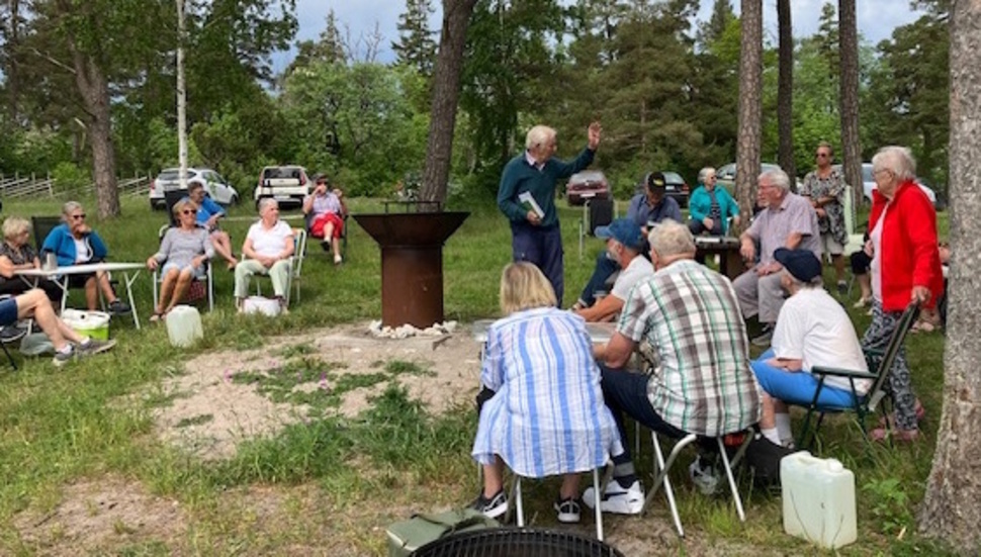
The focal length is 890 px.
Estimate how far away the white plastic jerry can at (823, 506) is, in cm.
307.8
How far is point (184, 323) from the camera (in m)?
6.60
